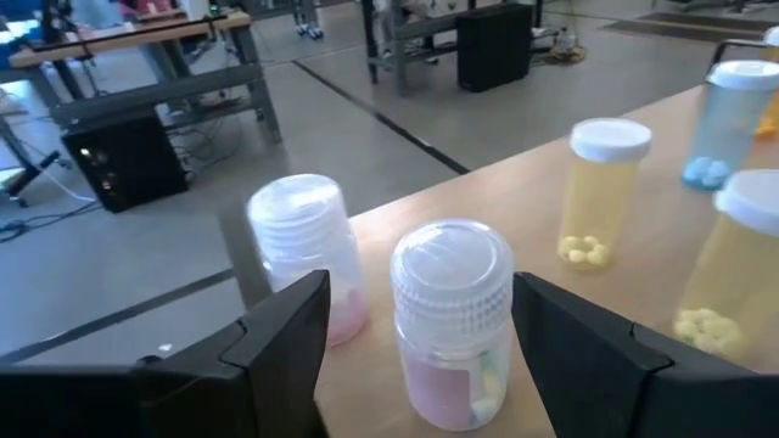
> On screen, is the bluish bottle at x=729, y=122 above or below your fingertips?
Above
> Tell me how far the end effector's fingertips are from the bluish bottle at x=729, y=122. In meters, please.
Approximately 0.192 meters
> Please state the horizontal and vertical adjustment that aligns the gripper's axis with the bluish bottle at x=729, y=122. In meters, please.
Right 0.158 meters; up 0.036 meters
